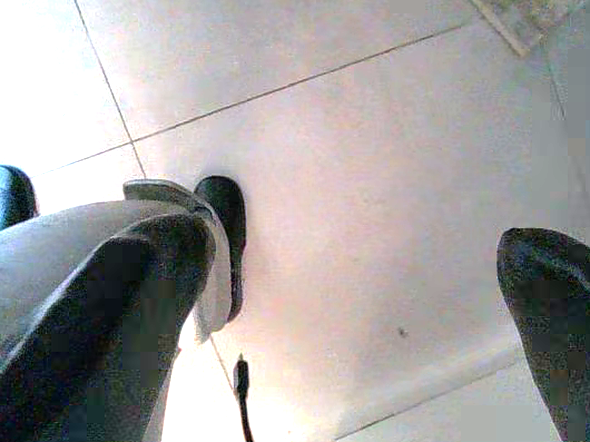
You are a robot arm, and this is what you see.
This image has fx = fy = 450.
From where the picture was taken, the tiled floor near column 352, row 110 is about 599 millimeters away.
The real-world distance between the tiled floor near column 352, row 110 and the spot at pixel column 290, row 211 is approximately 159 millimeters.
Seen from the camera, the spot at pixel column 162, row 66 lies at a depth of 578 millimeters.
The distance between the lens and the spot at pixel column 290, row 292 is 634 millimeters.
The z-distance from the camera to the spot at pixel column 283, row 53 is 583 millimeters.
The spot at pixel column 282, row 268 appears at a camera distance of 628 millimeters.
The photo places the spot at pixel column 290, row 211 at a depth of 616 millimeters.
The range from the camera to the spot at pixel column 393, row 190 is 617 millimeters.
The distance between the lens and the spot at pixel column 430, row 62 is 595 millimeters.
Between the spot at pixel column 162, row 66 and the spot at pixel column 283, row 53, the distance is 155 millimeters.
